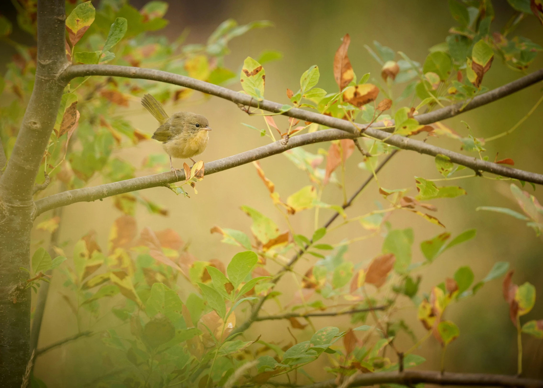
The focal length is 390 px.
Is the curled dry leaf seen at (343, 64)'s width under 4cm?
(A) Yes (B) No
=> (A)
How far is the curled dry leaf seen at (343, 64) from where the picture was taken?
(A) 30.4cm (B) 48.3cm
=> (B)
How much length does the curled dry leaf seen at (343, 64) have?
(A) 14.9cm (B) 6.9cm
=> (B)
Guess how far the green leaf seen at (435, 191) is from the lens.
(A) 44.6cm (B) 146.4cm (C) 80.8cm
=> (A)
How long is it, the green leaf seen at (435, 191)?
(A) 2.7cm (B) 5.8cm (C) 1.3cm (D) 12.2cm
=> (B)
